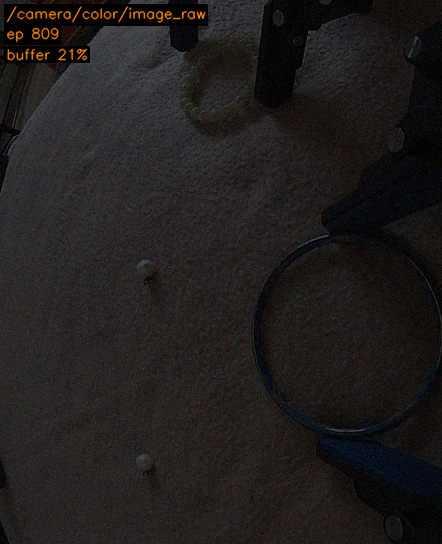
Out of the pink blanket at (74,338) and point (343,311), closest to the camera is point (343,311).
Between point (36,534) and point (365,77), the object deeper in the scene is point (36,534).
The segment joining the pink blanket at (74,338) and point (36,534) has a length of 8 inches.
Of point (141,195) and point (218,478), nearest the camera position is point (218,478).
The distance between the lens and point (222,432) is 5 inches.
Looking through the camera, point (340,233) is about 5 inches away.
